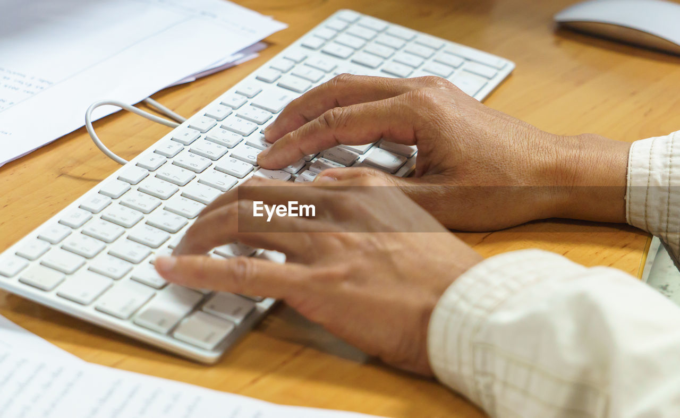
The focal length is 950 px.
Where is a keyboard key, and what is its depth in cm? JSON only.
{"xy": [168, 308], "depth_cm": 47.2}
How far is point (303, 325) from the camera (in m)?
0.490
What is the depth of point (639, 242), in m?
0.561
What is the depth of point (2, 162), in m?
0.577
